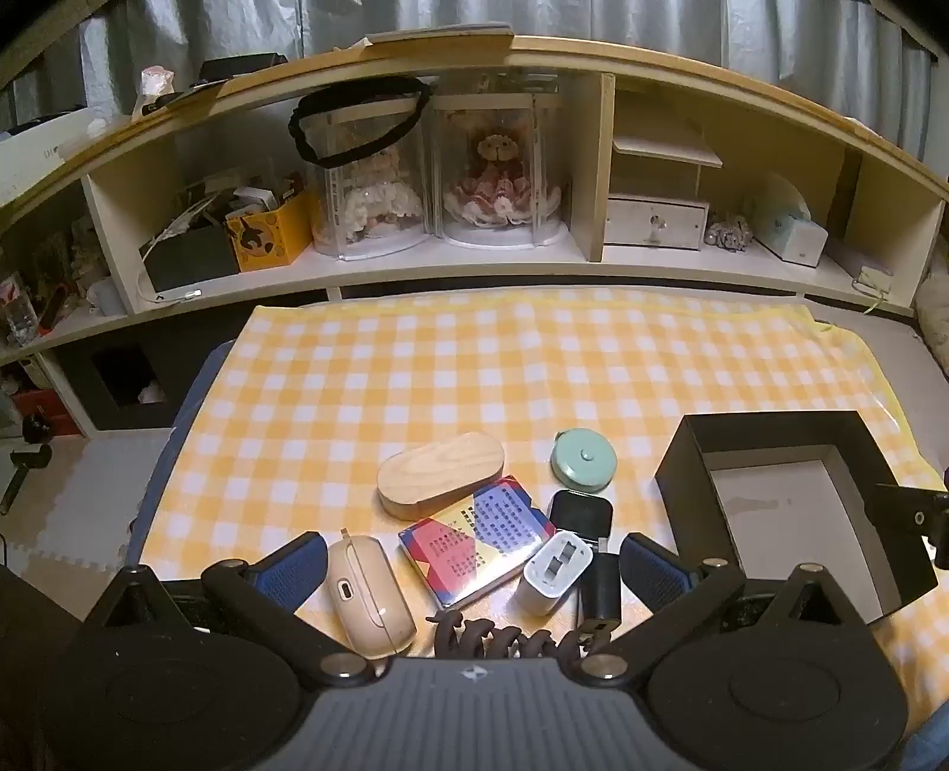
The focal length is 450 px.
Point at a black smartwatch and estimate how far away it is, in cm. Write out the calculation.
Location: (580, 513)
Opposite edges: (549, 510), (612, 523)
Size in the image = sqrt((612 - 549)^2 + (523 - 510)^2) = 64 px
Real size: about 4.4 cm
Depth = focal length * real size / size in the image = 450 * 4.4 / 64 = 30.9 cm
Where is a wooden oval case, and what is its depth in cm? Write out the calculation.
Location: (440, 474)
Opposite edges: (379, 498), (503, 448)
Size in the image = sqrt((503 - 379)^2 + (498 - 448)^2) = 134 px
Real size: about 9.3 cm
Depth = focal length * real size / size in the image = 450 * 9.3 / 134 = 31.2 cm
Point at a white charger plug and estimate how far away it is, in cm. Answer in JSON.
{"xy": [554, 572], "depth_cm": 23.7}
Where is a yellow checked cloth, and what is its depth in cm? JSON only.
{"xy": [415, 368], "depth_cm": 39.4}
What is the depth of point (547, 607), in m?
0.243
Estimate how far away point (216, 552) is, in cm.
26.8
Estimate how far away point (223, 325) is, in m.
0.578
